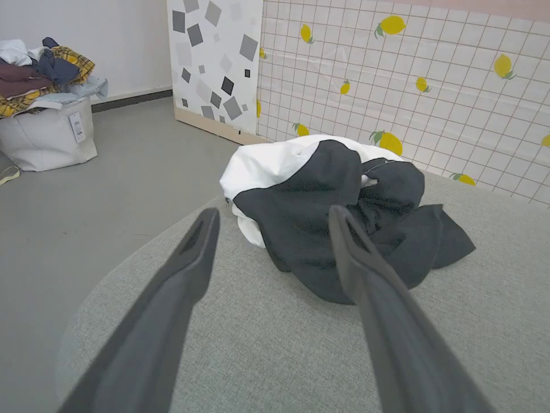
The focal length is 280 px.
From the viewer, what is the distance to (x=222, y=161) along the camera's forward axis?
1206mm

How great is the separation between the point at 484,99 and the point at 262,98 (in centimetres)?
77.0

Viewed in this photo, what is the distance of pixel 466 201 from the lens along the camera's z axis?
409mm

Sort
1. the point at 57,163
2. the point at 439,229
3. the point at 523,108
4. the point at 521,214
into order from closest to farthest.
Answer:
1. the point at 439,229
2. the point at 521,214
3. the point at 523,108
4. the point at 57,163

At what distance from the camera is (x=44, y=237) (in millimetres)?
780

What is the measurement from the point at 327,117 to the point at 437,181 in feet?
2.229

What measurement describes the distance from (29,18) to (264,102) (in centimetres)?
111.2

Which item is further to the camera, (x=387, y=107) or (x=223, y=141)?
(x=223, y=141)

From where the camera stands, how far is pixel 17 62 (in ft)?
2.674

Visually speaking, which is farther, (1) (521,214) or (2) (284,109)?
(2) (284,109)

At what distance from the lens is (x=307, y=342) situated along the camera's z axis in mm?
224

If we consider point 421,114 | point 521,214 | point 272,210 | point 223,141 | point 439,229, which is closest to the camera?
point 439,229

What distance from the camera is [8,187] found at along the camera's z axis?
0.950 meters

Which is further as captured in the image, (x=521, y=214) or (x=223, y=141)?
(x=223, y=141)

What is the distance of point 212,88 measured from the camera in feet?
4.230

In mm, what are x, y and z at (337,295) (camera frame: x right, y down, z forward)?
(54, 76, 250)

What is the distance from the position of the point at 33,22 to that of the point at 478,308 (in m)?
1.790

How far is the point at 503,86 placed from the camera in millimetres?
760

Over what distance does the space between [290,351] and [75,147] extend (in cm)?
121.4

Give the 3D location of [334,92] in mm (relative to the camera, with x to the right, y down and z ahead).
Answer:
(211, -412, 1009)

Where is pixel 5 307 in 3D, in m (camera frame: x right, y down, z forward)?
(-0.611, 0.231, 0.598)

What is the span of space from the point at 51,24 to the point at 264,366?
1.721 metres

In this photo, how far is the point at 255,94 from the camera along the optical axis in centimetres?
118.2
